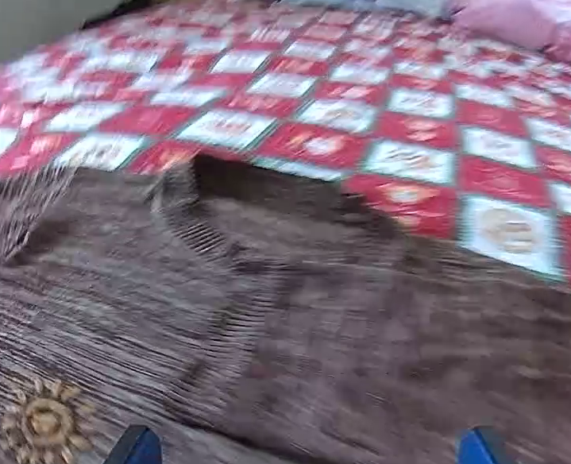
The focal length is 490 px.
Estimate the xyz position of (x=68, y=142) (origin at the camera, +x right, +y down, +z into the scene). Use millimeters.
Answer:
(-229, -100, 478)

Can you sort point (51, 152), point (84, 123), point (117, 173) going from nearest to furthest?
point (117, 173), point (51, 152), point (84, 123)

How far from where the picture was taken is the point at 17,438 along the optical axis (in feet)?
0.65

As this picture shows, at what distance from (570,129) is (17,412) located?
713mm

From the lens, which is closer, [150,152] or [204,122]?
[150,152]

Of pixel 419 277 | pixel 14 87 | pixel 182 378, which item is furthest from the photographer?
pixel 14 87

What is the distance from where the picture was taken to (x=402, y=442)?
0.20 metres

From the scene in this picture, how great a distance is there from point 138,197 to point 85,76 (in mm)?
463

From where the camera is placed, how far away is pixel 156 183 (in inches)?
15.21

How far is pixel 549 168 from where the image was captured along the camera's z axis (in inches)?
19.10

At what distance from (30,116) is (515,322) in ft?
1.94

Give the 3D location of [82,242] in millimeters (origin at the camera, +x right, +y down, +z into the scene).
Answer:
(-146, 4, 330)

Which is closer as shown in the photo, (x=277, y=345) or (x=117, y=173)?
(x=277, y=345)

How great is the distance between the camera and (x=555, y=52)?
103.1cm

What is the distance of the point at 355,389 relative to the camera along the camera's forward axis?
0.732 ft

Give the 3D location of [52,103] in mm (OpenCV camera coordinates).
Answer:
(-317, -184, 599)

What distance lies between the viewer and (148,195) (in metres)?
0.38

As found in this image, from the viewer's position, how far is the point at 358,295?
11.12 inches

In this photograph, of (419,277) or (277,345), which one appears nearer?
(277,345)

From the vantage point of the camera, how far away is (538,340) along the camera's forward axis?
24.3 cm

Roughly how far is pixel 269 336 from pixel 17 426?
144mm

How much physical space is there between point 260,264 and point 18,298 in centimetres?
16.1

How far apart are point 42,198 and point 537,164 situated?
496 millimetres
